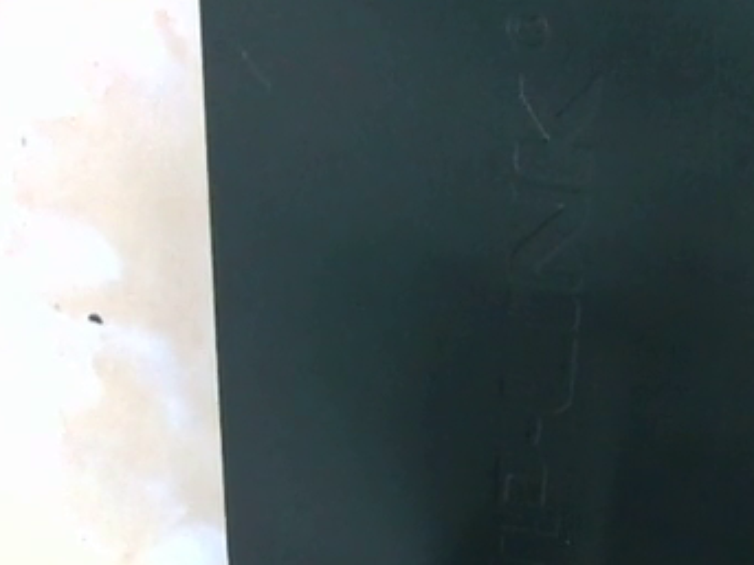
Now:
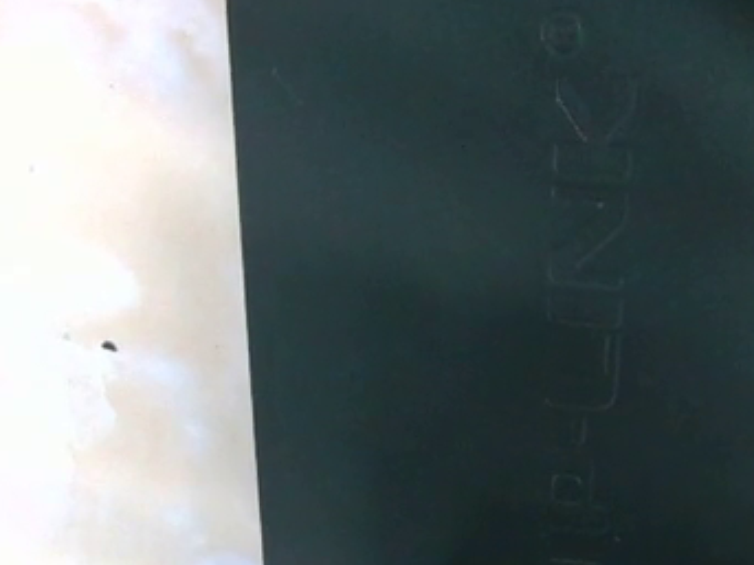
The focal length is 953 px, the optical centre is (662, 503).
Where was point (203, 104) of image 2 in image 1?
[182, 84]
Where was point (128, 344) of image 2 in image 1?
[113, 317]
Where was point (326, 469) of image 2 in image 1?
[275, 455]
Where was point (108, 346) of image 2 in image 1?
[94, 318]
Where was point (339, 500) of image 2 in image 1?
[288, 485]
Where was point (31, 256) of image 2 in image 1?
[24, 227]
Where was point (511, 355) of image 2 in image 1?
[452, 352]
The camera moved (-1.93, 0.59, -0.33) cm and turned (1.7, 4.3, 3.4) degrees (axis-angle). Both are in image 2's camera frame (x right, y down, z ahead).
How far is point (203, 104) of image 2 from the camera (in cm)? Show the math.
Match in image 1: (182, 84)
Lens distortion: small
With the camera's turn undone = (182, 84) rotated by (-1.7, -4.3, -3.4) degrees = (71, 132)
Parallax in x = 71 − 203 = -132 px
Pixels from centre = 71 − 662 = -591 px
Depth = (focal length × move right − pixels from centre × move ahead) / parallax = (953 × (-1.93) − (-591) × (-0.33)) / (-132) = (-1839.29 − 195.03) / (-132) = -2034.32 / (-132) = 15.4 cm
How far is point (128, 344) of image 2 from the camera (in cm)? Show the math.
Match in image 1: (113, 317)
Lens distortion: small
With the camera's turn undone = (113, 317) rotated by (-1.7, -4.3, -3.4) degrees = (6, 374)
Parallax in x = 6 − 128 = -122 px
Pixels from centre = 6 − 662 = -656 px
Depth = (focal length × move right − pixels from centre × move ahead) / parallax = (953 × (-1.93) − (-656) × (-0.33)) / (-122) = (-1839.29 − 216.48) / (-122) = -2055.77 / (-122) = 16.9 cm
